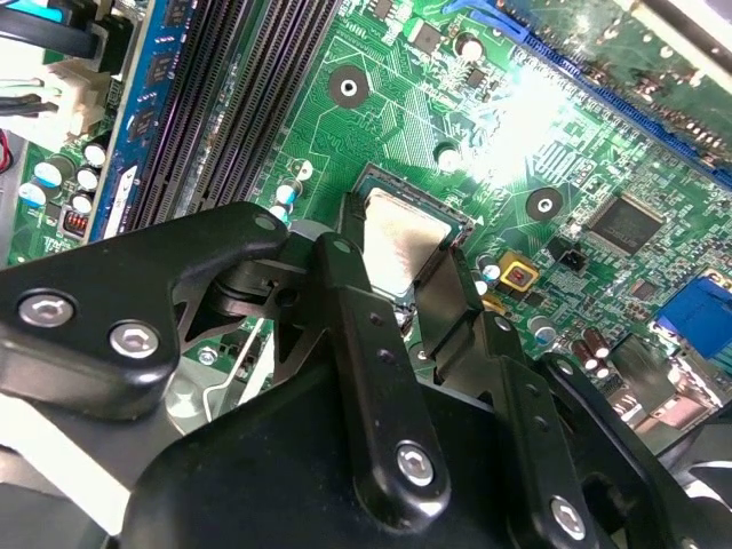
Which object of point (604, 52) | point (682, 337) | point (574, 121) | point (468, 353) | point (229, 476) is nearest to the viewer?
point (229, 476)

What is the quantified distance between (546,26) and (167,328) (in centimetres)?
10.1

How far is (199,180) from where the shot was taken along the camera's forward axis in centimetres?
14.4

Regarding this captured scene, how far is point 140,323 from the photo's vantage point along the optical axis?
0.221ft

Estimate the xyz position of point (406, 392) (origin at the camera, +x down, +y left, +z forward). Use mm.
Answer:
(20, -7, 76)

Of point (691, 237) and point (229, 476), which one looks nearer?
point (229, 476)

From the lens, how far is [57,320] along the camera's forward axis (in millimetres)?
61

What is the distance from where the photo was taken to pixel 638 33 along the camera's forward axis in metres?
0.07

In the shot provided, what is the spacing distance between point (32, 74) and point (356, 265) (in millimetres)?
93

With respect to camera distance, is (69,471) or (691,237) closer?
(69,471)

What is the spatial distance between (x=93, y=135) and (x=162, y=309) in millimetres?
91

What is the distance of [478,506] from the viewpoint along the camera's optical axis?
7.0 centimetres

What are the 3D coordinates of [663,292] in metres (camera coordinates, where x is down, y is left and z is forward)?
(0.008, -0.113, 0.169)

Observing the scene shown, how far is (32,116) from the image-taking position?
0.11 metres

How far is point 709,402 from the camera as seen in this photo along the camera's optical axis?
15.2cm

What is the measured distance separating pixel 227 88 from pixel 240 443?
0.354 feet

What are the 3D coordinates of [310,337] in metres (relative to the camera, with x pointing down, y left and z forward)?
(0.014, 0.012, 0.098)

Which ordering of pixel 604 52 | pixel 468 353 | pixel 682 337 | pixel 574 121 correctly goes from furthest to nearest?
pixel 682 337 → pixel 574 121 → pixel 468 353 → pixel 604 52

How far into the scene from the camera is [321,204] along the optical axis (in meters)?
0.15

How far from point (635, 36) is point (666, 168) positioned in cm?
9.4

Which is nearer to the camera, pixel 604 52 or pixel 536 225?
pixel 604 52

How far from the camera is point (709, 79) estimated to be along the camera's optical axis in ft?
0.22

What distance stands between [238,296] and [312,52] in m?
0.07
